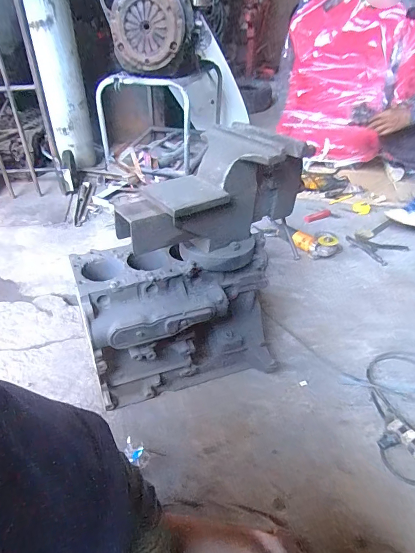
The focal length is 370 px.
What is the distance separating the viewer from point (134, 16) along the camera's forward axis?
158.7 cm

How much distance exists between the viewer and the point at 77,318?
1211mm

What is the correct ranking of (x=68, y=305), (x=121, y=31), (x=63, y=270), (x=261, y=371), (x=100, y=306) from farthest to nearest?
(x=121, y=31) → (x=63, y=270) → (x=68, y=305) → (x=261, y=371) → (x=100, y=306)

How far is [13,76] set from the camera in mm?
2195

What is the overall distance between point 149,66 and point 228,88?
922 millimetres

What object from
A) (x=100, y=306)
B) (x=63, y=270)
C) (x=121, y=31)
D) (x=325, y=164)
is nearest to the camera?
(x=100, y=306)

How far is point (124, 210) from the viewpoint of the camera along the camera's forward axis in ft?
2.25

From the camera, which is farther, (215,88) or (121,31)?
(215,88)

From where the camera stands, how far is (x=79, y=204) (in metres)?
1.91

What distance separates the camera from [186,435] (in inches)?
32.88

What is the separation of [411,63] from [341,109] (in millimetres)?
361

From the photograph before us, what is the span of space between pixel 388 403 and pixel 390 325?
1.030 ft

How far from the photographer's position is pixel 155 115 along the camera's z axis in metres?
2.58

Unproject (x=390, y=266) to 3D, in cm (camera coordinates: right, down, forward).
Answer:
(67.3, -3.0, 145.8)

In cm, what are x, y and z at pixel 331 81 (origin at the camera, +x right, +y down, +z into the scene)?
(68.5, -108.3, 228.4)

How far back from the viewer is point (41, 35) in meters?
1.96

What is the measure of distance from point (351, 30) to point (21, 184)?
2037 millimetres

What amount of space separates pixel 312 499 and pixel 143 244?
611 mm

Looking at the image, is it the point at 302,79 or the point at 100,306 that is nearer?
the point at 100,306

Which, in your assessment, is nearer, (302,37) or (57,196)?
(57,196)

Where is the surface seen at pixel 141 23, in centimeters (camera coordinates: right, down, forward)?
(-27.2, -101.3, 159.3)

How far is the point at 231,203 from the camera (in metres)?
0.78

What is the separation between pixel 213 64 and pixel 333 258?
1.44m
